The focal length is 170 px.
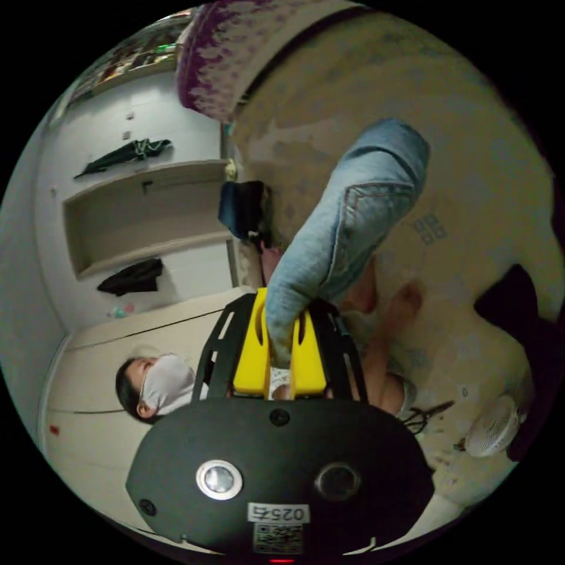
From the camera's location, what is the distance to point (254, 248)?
873 mm

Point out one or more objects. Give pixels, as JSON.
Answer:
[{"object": "pale patterned bedsheet", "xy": [471, 177]}, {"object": "shorts", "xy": [348, 218]}]

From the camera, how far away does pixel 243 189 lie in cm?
70.7
